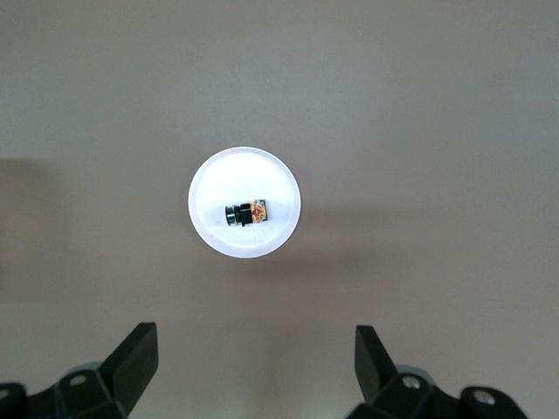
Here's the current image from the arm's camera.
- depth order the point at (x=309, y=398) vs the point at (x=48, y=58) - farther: The point at (x=309, y=398).
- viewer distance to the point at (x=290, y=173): 54.7 cm.
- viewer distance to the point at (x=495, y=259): 58.2 cm.
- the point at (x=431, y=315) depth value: 60.0 cm.
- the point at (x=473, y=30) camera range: 52.2 cm.
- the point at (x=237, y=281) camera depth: 59.7 cm.
